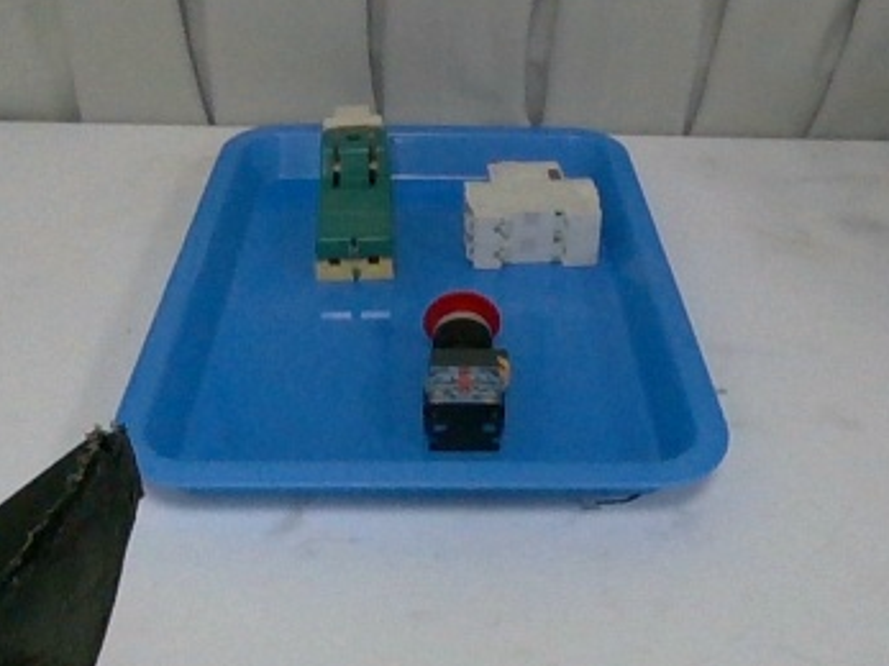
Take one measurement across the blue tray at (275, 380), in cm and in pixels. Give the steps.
Actual size ≈ 26.5 cm
Opposite edges: (158, 307), (686, 314)
Size in the image = √((686 - 158)² + (314 - 307)²) = 528 px
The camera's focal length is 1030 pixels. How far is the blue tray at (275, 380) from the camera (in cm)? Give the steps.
Depth = focal length · actual size / size in the image = 1030 · 26.5 / 528 = 51.7 cm
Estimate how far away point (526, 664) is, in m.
0.380
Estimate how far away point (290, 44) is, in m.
0.712
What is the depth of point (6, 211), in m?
0.663
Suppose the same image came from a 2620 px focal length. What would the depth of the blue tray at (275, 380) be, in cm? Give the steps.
Depth = focal length · actual size / size in the image = 2620 · 26.5 / 528 = 131.5 cm
